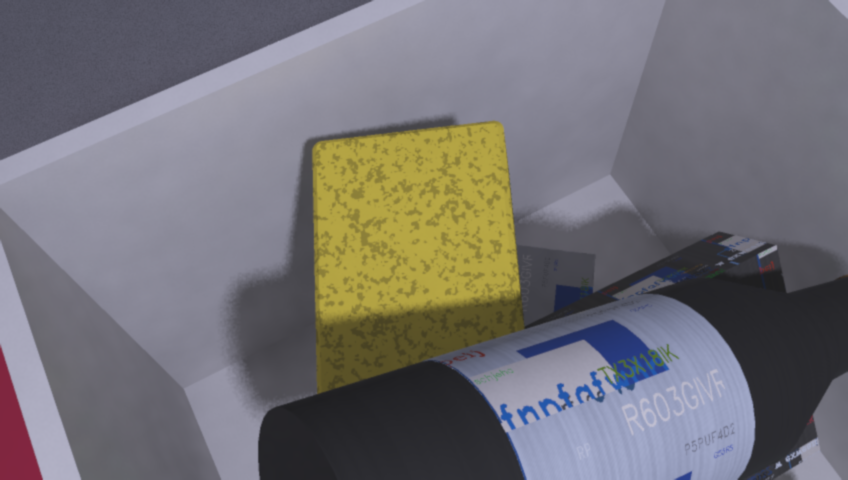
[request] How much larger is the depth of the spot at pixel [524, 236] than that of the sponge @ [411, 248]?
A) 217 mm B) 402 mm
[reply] A) 217 mm
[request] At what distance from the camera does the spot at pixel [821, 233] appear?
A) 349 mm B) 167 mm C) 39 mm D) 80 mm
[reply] A) 349 mm
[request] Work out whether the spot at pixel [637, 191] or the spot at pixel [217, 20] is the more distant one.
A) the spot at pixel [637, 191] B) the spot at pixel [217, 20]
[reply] B) the spot at pixel [217, 20]
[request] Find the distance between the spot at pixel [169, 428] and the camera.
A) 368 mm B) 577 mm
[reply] A) 368 mm
